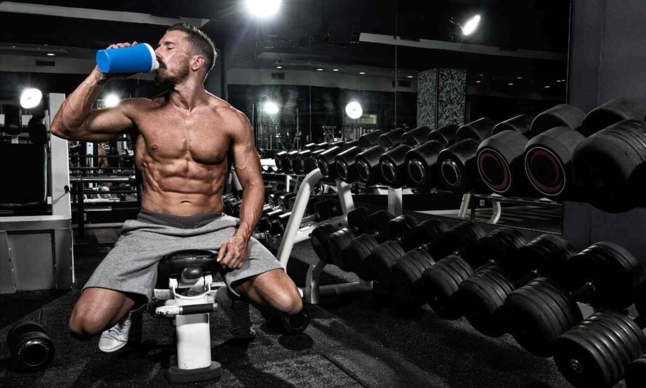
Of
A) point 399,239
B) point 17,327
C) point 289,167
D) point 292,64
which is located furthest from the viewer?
point 292,64

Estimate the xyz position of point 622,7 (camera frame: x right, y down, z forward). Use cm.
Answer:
(112, -69, 189)

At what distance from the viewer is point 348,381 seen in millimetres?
1860

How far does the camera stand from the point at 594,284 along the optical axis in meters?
1.50

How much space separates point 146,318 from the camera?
106 inches

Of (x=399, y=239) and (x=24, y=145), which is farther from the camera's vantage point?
(x=24, y=145)

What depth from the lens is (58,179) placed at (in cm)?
335

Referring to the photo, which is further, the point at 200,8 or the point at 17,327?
the point at 200,8

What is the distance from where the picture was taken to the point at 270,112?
7.12 m

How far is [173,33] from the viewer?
6.05ft

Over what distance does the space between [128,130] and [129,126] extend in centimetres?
4

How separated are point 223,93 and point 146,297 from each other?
6221 mm

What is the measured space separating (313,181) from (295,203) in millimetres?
166

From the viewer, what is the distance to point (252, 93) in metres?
7.32

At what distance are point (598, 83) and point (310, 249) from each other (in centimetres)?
310

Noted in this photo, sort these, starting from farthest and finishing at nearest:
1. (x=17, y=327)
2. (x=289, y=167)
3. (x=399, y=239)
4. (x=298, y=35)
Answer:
(x=298, y=35) > (x=289, y=167) > (x=399, y=239) > (x=17, y=327)

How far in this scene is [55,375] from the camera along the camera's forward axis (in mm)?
1946

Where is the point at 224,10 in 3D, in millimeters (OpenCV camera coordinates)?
(-1139, -2127, 5895)

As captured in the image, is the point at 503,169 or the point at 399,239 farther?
the point at 399,239

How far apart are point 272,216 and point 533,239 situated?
1826 millimetres

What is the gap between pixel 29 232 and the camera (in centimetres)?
320

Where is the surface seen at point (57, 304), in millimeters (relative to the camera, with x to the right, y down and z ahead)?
(-1539, 642, 2947)

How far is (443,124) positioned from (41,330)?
2633mm
